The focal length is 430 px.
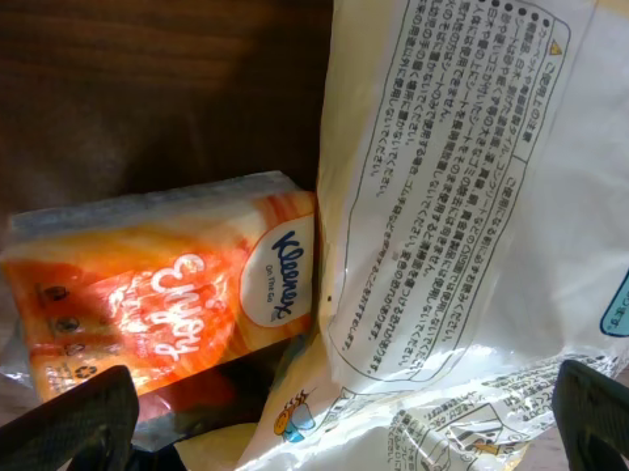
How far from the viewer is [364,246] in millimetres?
96

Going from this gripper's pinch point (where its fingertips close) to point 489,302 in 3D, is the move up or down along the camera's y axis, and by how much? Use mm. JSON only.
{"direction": "up", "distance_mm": 19}

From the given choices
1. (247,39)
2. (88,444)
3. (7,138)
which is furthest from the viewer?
(7,138)

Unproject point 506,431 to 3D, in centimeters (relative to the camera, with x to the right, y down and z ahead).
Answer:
(6.1, 6.2, 12.9)

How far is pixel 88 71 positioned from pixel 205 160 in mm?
41

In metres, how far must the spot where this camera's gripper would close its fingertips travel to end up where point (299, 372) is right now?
0.035

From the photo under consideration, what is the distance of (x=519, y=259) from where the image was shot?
0.087 meters

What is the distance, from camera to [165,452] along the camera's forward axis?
0.575 feet

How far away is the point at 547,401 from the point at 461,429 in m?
0.032

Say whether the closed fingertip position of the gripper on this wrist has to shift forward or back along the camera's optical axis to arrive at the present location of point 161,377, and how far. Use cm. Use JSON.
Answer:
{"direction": "forward", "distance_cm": 2.6}

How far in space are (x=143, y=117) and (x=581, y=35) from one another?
12.0cm

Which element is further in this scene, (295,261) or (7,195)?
(7,195)

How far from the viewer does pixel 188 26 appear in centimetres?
12.1

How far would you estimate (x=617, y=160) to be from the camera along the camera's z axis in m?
0.085

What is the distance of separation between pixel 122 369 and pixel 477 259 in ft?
0.261

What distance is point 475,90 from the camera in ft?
0.273

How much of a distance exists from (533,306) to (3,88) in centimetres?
16.3

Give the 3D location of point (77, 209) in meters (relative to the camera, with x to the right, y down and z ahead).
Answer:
(-0.058, -0.006, 0.110)

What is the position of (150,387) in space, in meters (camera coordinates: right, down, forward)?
(-0.046, 0.043, 0.122)

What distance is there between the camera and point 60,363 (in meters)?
0.104

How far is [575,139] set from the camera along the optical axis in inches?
3.32

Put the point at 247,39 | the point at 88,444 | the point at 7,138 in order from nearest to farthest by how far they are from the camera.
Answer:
the point at 88,444 → the point at 247,39 → the point at 7,138

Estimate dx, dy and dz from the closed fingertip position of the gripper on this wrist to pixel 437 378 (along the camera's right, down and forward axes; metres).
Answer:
(0.022, 0.000, 0.003)

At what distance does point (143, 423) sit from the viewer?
160mm

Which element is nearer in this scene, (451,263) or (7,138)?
(451,263)

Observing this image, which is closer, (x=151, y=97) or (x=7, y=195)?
(x=151, y=97)

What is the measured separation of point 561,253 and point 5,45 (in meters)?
0.161
